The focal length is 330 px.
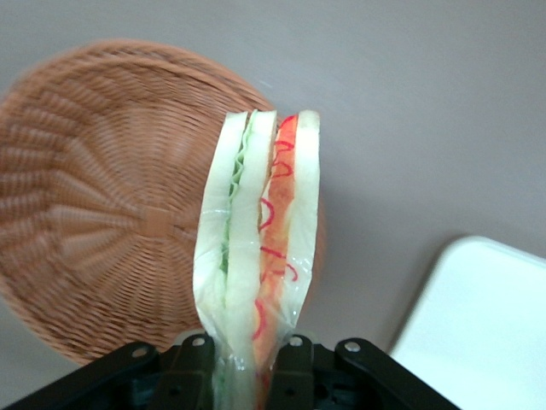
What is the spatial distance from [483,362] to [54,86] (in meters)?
0.472

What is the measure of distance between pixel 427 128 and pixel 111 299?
0.345m

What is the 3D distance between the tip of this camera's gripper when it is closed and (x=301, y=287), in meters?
0.053

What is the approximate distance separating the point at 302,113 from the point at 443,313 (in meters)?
0.280

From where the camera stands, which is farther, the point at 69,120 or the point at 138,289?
the point at 138,289

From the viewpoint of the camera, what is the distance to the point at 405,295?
1.091 ft

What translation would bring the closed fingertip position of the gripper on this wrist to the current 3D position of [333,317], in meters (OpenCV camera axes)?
(0.073, 0.059, 0.178)

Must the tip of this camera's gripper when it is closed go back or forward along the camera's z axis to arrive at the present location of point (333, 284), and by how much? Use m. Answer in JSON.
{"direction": "forward", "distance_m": 0.170}

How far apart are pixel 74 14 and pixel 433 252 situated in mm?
393

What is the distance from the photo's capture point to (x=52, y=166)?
30.1 cm

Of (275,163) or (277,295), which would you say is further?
(275,163)

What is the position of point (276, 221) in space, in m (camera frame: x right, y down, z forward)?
(0.001, 0.005, 0.130)

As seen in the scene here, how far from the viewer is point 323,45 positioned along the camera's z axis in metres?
0.284

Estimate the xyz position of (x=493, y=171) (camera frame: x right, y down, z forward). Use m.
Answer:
(0.200, -0.035, 0.302)

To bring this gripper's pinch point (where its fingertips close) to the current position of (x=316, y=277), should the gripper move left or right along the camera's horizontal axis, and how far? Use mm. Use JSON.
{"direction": "right", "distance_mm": 52}

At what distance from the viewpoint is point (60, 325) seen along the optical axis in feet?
1.005

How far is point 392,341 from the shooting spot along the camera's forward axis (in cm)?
34.5

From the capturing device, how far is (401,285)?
0.330 m

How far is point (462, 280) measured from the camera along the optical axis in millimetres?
324

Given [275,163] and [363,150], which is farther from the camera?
[363,150]

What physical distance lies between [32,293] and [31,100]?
0.561ft

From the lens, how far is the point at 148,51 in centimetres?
23.6

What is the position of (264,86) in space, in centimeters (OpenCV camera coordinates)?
(-1.0, -10.9, 29.3)

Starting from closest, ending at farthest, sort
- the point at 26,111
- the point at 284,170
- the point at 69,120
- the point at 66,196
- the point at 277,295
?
the point at 277,295 → the point at 284,170 → the point at 26,111 → the point at 69,120 → the point at 66,196

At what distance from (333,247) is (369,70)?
0.539 ft

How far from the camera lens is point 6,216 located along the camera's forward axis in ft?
0.941

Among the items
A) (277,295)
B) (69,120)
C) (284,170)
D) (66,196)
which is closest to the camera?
(277,295)
